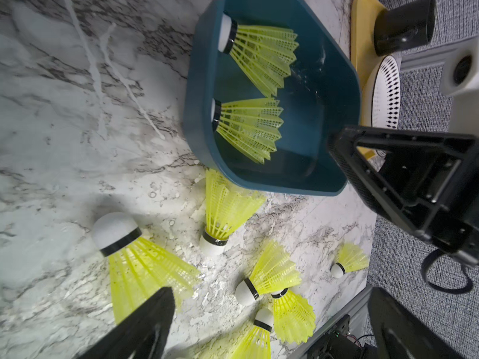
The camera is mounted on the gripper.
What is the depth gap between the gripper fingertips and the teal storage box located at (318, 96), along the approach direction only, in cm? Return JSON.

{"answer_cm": 27.5}

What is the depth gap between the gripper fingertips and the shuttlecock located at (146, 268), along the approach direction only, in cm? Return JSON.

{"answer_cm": 3.8}

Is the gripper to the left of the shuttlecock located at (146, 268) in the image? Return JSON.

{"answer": false}

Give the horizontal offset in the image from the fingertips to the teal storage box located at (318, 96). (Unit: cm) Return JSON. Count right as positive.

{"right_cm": 8.1}

